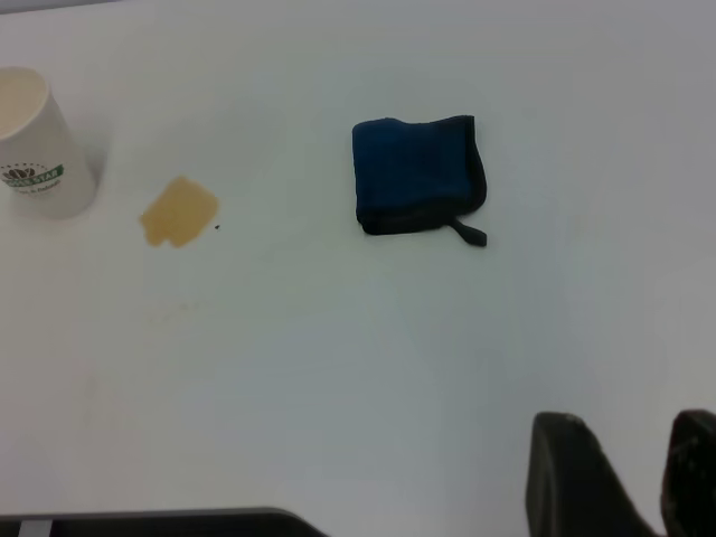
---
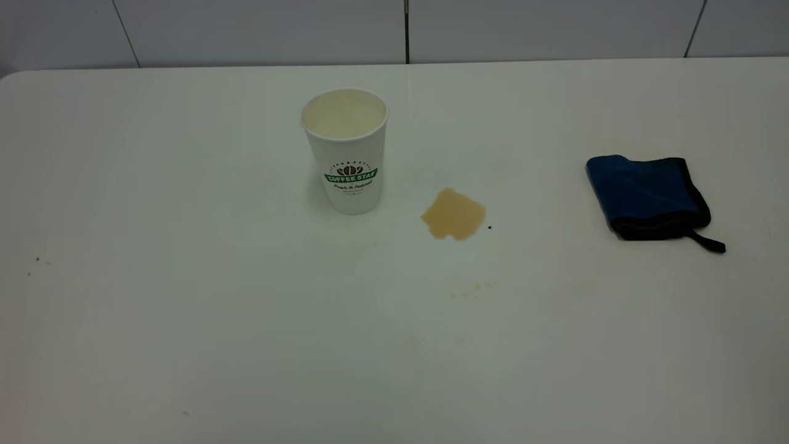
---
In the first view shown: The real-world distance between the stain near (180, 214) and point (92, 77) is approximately 22 centimeters.
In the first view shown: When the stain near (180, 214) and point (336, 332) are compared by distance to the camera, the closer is point (336, 332).
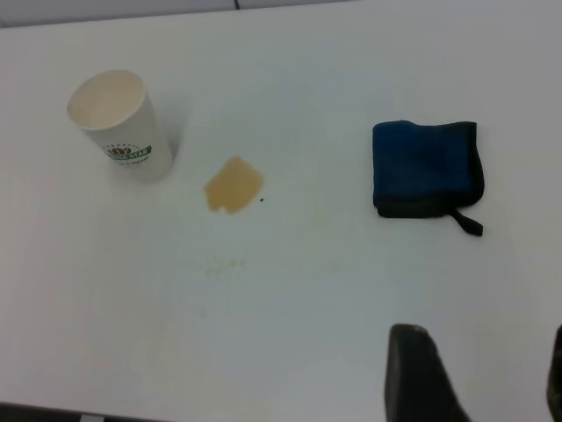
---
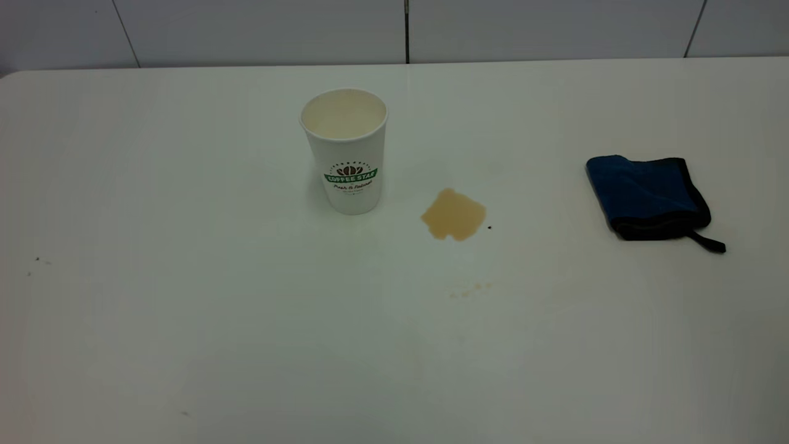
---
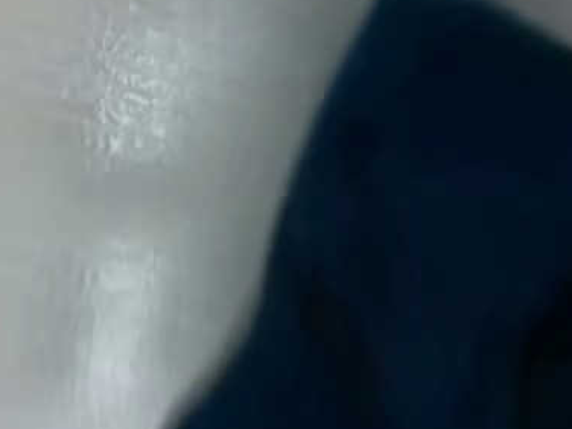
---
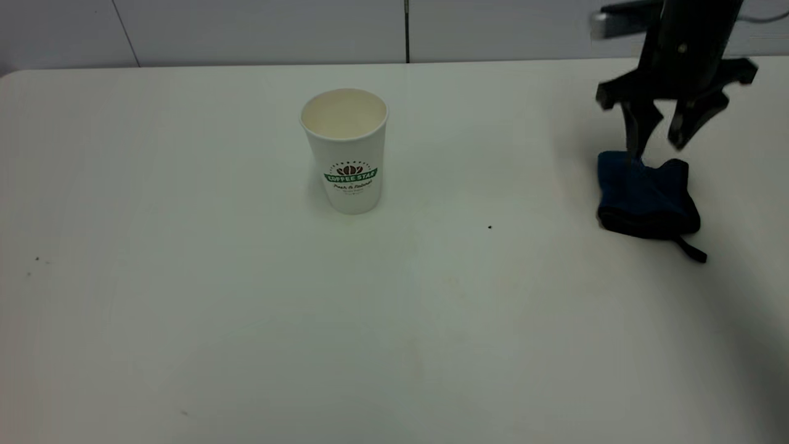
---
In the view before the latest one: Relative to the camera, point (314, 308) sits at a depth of 18 centimeters.
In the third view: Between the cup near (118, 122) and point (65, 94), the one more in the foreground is the cup near (118, 122).
